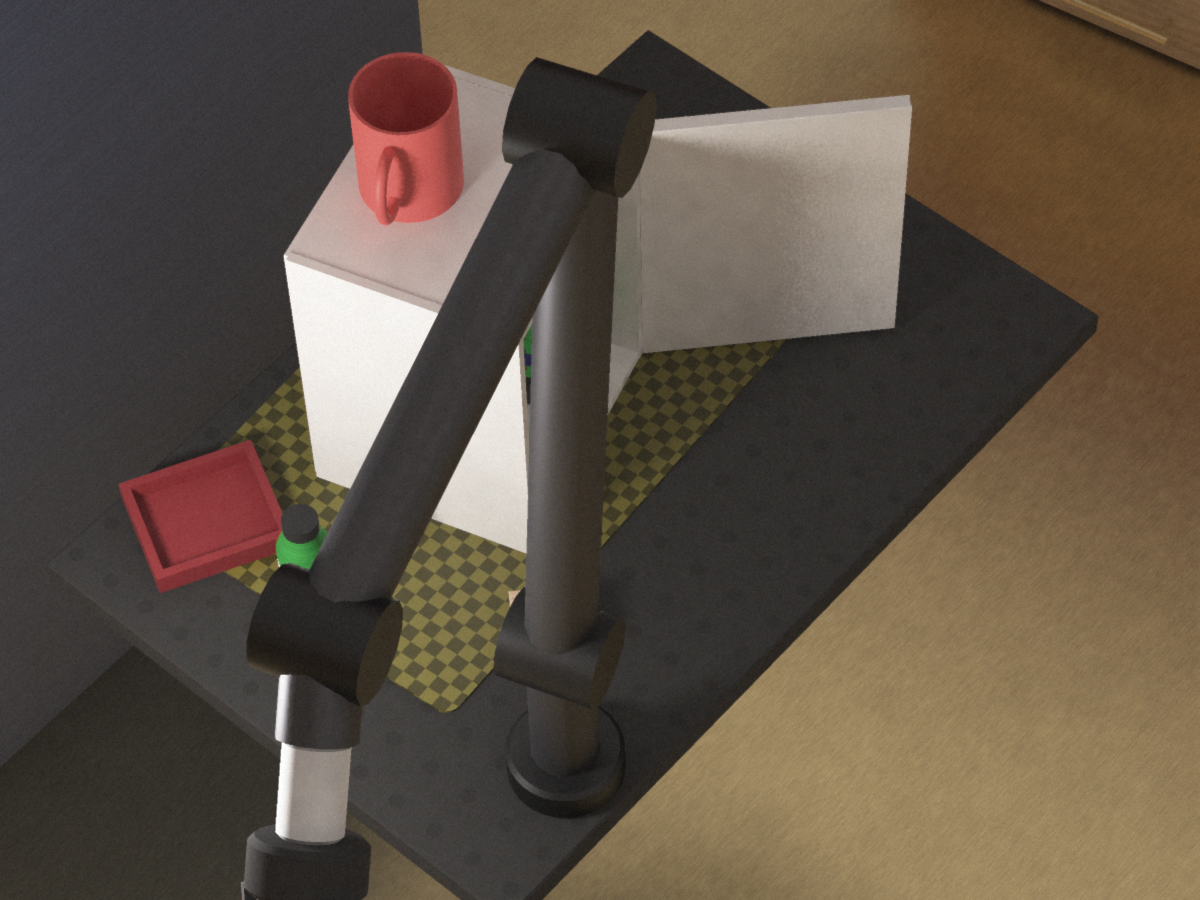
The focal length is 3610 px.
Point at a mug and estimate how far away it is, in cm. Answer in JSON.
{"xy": [406, 137], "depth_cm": 274.2}
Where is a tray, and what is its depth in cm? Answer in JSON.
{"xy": [204, 515], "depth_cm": 302.5}
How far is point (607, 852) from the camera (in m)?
3.736
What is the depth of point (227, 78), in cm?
342.0
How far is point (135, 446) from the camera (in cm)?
366.3
